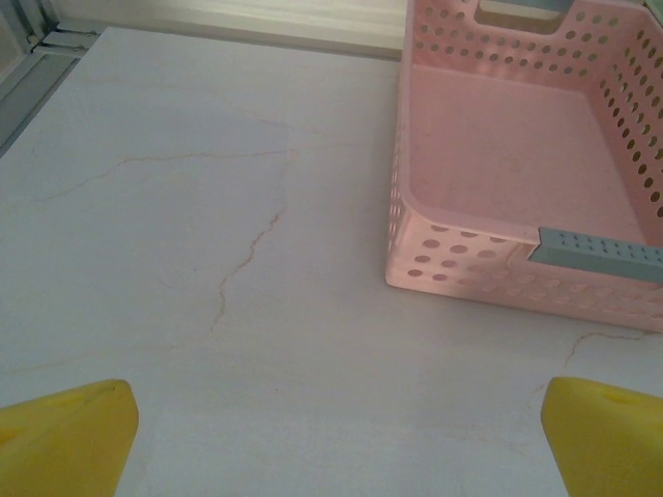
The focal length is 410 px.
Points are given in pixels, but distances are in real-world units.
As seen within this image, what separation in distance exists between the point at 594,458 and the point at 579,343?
19.7 cm

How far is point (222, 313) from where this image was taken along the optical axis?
236mm

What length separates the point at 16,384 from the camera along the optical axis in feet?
0.666

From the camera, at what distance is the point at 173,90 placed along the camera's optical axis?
35.3cm

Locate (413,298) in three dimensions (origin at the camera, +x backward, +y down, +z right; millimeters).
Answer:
(-253, 32, 51)

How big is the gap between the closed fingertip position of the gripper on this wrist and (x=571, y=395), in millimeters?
50

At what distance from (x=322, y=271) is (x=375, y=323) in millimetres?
47

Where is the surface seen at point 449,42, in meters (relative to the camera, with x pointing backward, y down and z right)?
(-0.389, -0.197, 0.112)

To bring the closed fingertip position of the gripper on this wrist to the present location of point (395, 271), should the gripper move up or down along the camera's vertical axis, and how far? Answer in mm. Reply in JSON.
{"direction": "up", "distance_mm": 21}

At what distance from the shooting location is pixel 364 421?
208 mm

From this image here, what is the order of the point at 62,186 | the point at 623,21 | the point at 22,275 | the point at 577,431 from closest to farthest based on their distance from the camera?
the point at 577,431 < the point at 22,275 < the point at 62,186 < the point at 623,21

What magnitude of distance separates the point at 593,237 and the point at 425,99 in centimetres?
23.4

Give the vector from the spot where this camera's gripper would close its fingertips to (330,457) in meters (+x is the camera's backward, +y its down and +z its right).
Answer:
(-0.104, 0.067, -0.002)

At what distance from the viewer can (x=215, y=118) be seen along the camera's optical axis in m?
0.336

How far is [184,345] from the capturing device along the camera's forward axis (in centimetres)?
22.3

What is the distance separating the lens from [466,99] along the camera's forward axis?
0.380 m

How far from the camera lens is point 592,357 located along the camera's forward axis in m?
0.241

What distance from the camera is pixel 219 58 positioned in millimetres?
389

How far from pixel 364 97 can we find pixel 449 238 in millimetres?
218

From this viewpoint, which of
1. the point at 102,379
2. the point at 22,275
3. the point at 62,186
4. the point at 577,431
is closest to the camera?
the point at 577,431

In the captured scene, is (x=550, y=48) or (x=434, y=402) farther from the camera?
(x=550, y=48)

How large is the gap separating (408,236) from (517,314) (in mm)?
102

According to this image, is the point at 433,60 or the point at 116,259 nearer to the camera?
the point at 116,259

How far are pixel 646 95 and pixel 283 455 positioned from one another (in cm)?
37.9

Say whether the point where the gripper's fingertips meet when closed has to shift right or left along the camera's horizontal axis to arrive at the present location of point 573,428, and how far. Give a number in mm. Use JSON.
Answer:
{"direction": "right", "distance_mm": 49}

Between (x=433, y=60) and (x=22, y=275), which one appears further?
(x=433, y=60)

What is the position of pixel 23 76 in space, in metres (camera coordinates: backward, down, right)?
(-0.375, -0.160, -0.287)
